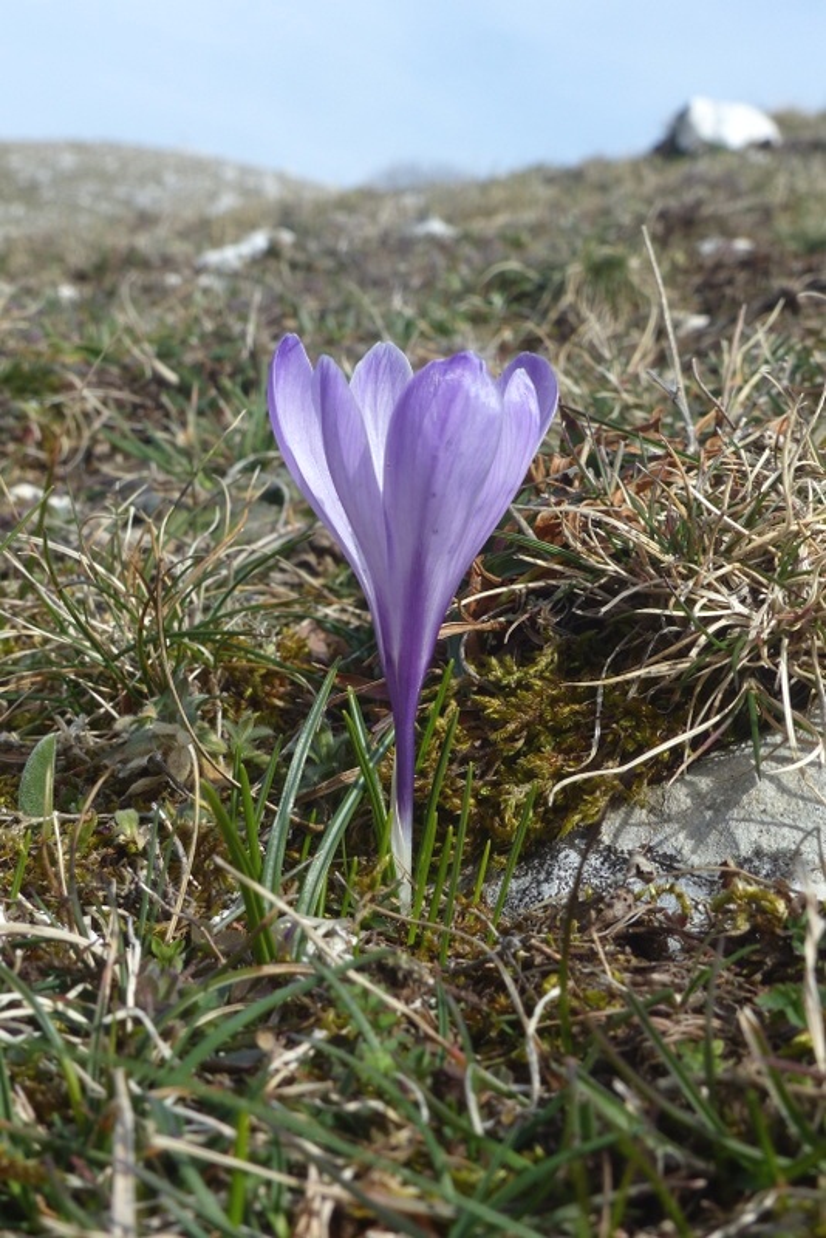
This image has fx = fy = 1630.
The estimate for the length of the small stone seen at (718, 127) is 1 ft.
